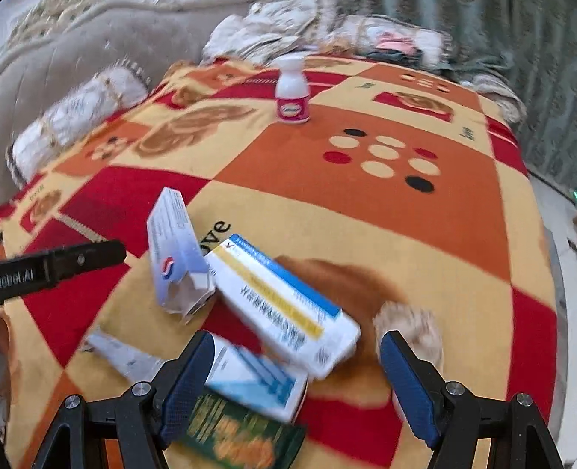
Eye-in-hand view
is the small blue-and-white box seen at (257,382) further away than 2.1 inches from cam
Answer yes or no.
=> yes
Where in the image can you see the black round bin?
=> not in this picture
